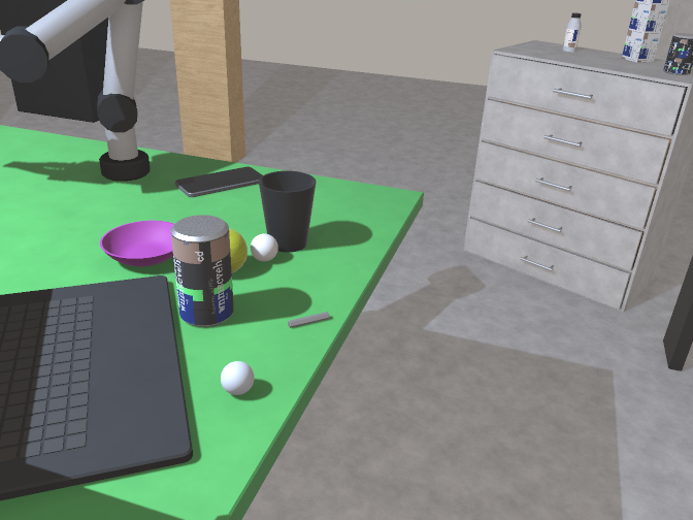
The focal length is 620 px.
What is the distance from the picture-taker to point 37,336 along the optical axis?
70.1 cm

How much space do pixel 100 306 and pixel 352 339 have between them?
4.044ft

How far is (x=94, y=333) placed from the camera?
0.711m

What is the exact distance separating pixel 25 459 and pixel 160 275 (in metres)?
0.324

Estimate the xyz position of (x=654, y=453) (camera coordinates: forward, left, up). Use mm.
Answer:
(1565, -772, -485)

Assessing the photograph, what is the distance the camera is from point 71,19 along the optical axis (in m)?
0.937

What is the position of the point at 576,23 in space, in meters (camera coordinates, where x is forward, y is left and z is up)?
(2.103, -0.777, 0.798)

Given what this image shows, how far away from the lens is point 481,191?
7.631 ft

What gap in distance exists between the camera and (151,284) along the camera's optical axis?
0.809 metres

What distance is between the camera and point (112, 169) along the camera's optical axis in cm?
112.8

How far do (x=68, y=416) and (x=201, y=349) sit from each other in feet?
0.532

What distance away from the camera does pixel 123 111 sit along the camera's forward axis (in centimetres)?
109.0

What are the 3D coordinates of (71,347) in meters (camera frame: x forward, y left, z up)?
(0.686, 0.304, -0.096)

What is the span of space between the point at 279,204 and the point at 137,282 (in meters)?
0.219

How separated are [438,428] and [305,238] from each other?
0.877 m

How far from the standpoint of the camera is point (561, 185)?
2.109 metres

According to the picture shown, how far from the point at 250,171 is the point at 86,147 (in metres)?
0.384

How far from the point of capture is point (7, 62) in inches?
34.56
